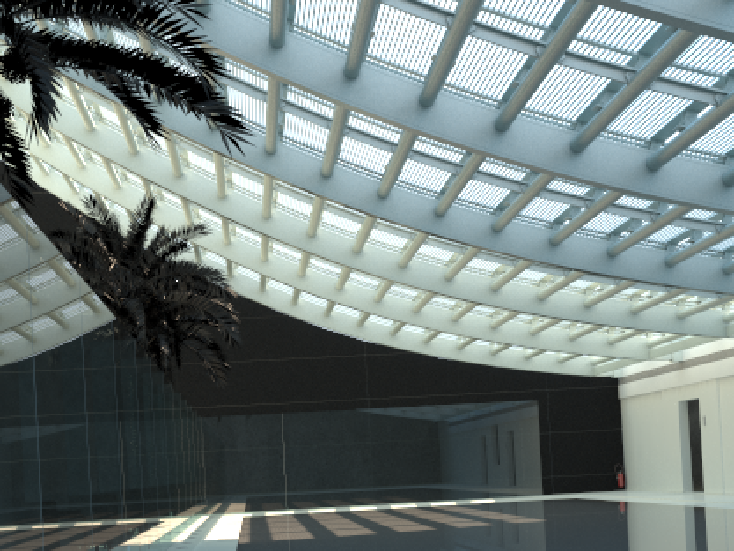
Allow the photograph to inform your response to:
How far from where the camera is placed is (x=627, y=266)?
982 inches

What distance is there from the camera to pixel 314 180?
24.8m

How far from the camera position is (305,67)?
18.7 meters

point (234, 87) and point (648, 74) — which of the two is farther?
point (234, 87)

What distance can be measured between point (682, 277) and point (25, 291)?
17427 mm

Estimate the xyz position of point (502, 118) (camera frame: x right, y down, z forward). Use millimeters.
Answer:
(1591, -1811, 18326)

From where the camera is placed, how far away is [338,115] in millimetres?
20642

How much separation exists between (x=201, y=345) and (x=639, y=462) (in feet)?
40.7

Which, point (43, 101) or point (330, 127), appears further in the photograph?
point (330, 127)

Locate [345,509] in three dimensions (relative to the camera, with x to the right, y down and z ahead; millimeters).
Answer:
(-564, 6213, 40332)

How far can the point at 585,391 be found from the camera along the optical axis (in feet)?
143

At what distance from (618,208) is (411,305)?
15.1 meters

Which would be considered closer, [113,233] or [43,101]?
[43,101]

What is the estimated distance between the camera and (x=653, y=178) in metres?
18.9

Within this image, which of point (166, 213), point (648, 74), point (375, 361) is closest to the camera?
point (648, 74)

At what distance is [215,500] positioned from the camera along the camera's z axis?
41.2 metres

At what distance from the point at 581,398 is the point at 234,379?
32.3 ft

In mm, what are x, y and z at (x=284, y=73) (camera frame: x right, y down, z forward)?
(-986, -2383, 18714)

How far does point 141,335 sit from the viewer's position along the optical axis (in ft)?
97.2

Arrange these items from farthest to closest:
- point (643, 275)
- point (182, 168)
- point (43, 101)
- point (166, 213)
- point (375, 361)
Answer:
1. point (375, 361)
2. point (166, 213)
3. point (182, 168)
4. point (643, 275)
5. point (43, 101)

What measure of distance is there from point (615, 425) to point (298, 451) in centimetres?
920

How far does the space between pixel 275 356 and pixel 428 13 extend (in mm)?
27837

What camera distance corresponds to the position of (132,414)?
16.9m
